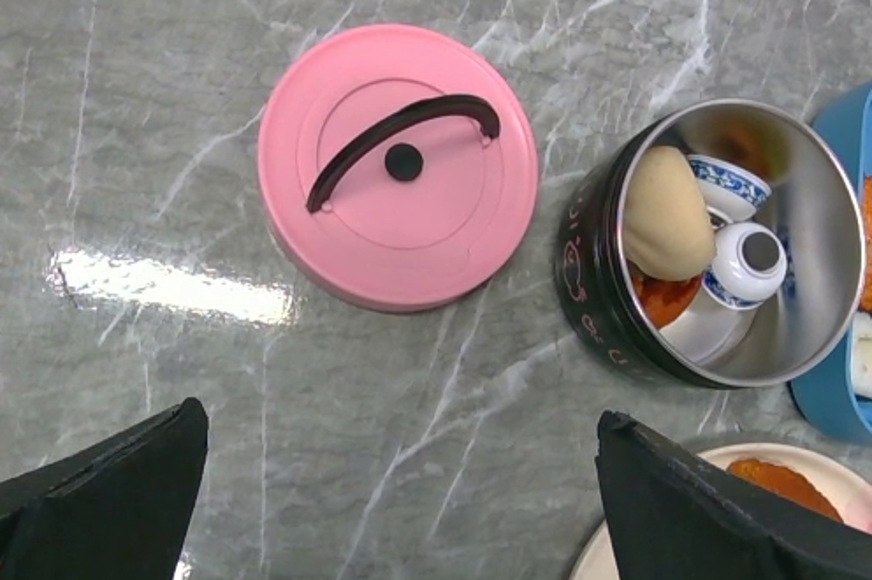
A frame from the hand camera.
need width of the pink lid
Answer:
Around 0.120 metres
